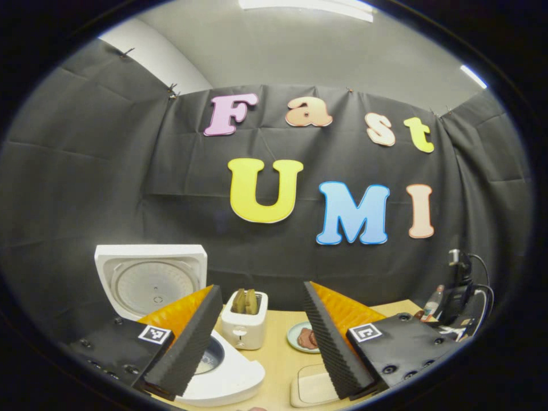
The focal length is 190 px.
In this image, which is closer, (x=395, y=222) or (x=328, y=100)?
(x=395, y=222)

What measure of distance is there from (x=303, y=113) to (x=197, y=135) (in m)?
0.61

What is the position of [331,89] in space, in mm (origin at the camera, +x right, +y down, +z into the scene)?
(367, -801, 860)

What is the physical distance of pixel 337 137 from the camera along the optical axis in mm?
825

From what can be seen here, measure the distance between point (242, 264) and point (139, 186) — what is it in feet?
2.44

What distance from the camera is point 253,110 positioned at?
90.6cm

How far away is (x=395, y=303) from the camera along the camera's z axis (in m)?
0.69

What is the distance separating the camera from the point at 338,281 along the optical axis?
76.7 cm

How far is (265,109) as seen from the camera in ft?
2.96

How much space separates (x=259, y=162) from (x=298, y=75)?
210.5 centimetres

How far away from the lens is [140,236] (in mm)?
809

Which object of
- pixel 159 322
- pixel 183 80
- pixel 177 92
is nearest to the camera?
pixel 159 322

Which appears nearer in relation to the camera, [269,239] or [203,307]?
[203,307]

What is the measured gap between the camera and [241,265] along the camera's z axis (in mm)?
807

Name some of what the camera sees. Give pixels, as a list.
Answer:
- open rice cooker [230, 376]

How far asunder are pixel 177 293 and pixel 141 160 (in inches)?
34.14

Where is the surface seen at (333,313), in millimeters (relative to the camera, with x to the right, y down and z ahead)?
(39, 76, 91)

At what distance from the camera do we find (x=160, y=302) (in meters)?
0.33
